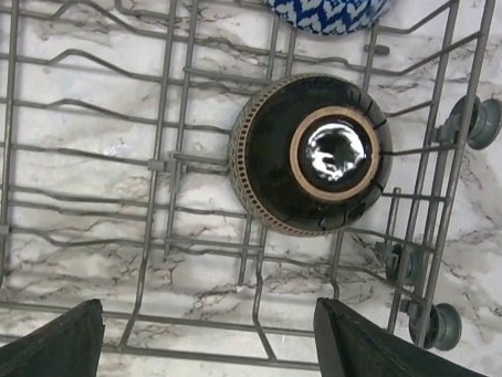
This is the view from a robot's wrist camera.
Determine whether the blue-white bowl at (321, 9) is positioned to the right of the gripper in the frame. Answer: Yep.
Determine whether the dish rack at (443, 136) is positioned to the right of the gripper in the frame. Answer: Yep.
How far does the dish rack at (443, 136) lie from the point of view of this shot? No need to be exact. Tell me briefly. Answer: Maybe 24 centimetres.
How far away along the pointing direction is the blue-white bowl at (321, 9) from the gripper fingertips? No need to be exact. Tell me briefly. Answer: Looks like 21 centimetres.
